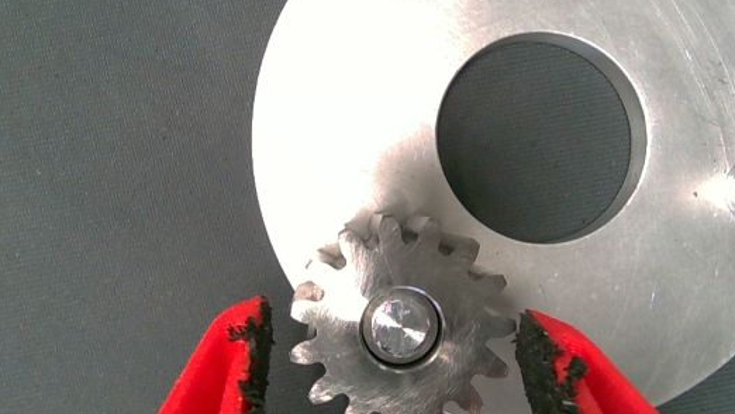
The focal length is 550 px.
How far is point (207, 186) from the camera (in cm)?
13.4
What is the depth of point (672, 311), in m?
0.128
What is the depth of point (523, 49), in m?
0.137
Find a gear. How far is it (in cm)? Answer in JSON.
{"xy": [393, 306], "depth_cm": 9.3}
